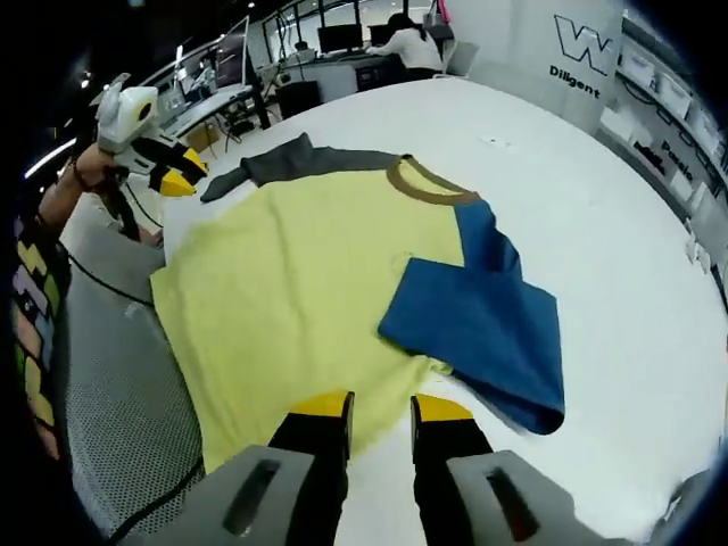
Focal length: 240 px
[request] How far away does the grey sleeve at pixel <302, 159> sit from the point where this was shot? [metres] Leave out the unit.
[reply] 0.344
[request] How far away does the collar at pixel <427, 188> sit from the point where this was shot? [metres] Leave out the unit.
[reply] 0.288
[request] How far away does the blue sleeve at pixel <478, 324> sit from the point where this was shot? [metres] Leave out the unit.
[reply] 0.183
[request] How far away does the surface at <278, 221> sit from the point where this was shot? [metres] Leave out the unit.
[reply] 0.279
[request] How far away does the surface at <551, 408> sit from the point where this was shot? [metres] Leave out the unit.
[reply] 0.128
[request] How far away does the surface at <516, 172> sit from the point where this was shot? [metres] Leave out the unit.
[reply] 0.317
